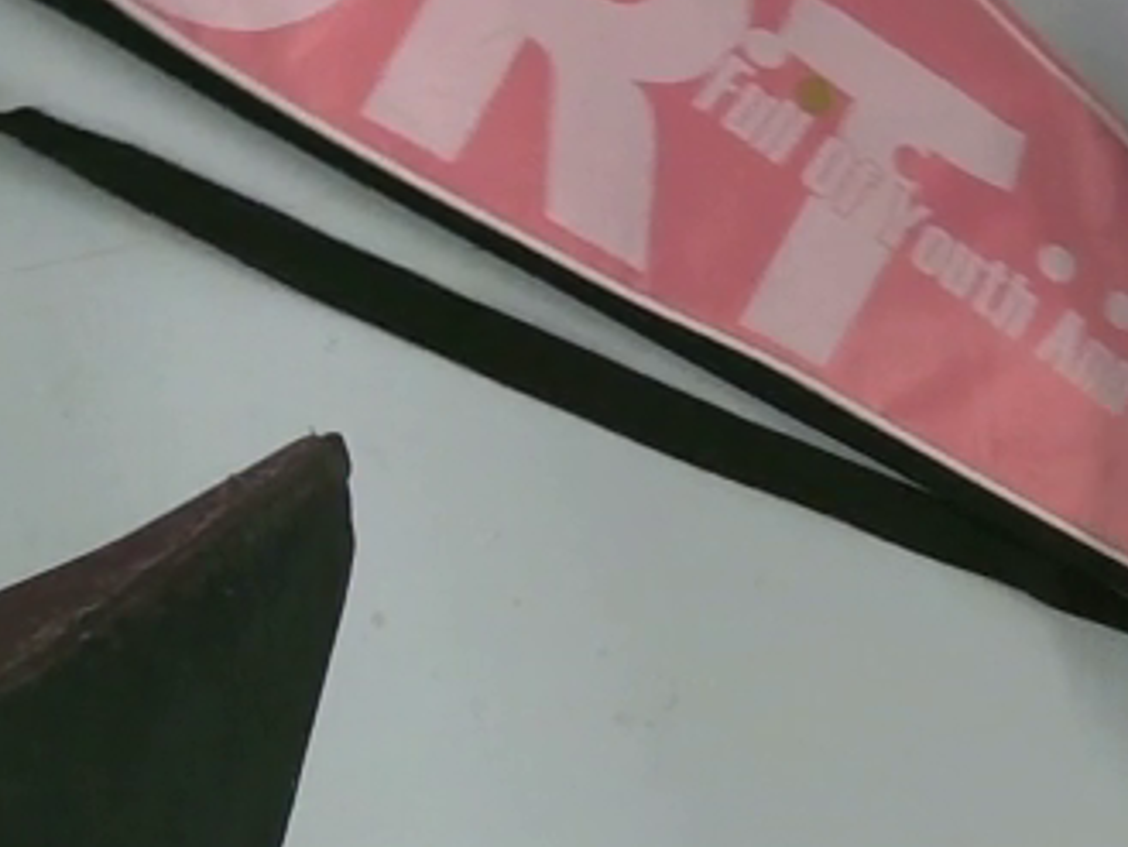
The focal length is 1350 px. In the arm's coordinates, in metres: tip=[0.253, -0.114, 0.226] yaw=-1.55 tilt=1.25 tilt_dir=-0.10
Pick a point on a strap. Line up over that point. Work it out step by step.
Strap: at (378, 293)
Spot straight below the gripper: (475, 639)
Error right in the image ≈ -0.032 m
Error up in the image ≈ 0.089 m
Image right, in the arm's axes = (cos(yaw), sin(yaw)) = (cos(-1.55), sin(-1.55)) = (0.021, -1.000)
Image up, in the arm's axes = (-sin(yaw), cos(yaw)) = (1.000, 0.021)
Move = error right × image right + error up × image up = -0.032 × (0.021, -1.000) + 0.089 × (1.000, 0.021) = (0.088, 0.034) m
Target = tip + move = (0.253, -0.114) + (0.088, 0.034) = (0.341, -0.080) m
Distance to move = √(0.088² + 0.034²) = 0.094 m
Lined up before moving (within 0.02 m)? 0.094 ≥ 0.02, so no
